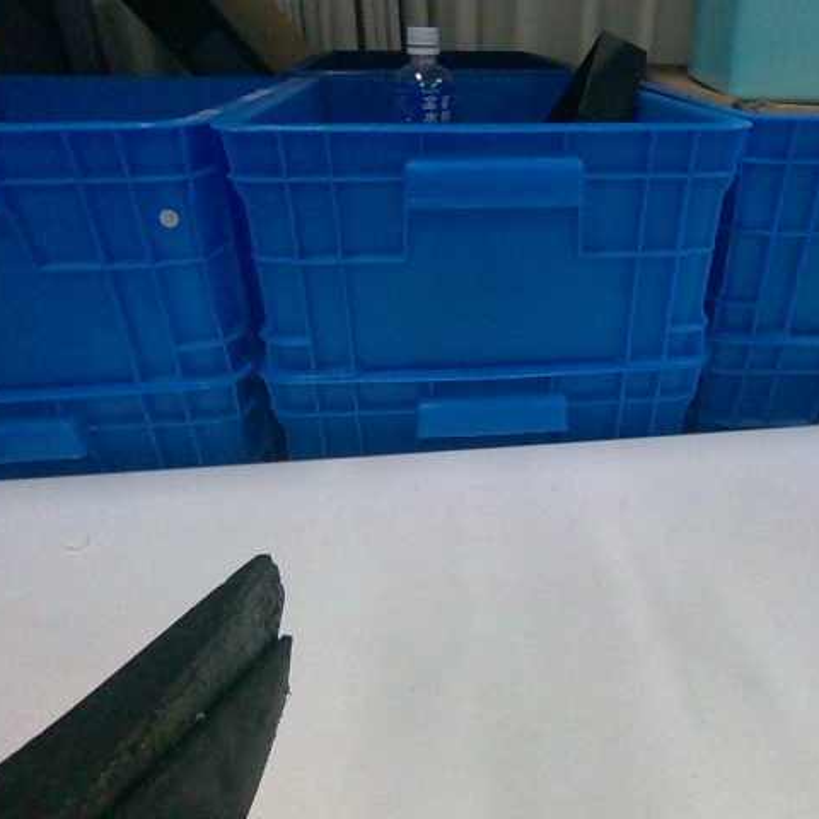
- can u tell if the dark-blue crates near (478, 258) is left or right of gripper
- left
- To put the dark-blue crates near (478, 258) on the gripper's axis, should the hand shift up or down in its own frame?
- down
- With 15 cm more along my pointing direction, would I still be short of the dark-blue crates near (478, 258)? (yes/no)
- yes
